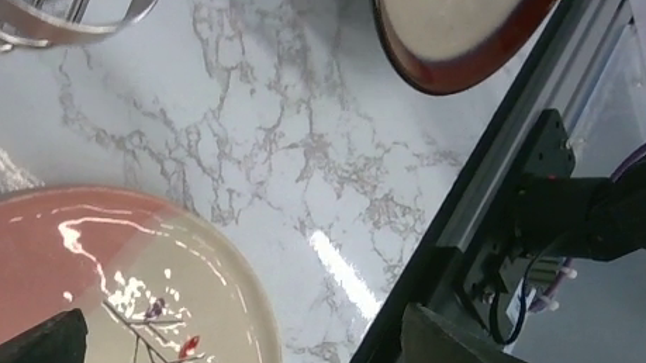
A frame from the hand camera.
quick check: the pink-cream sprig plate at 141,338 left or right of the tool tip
left
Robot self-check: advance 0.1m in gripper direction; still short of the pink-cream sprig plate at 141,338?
nope
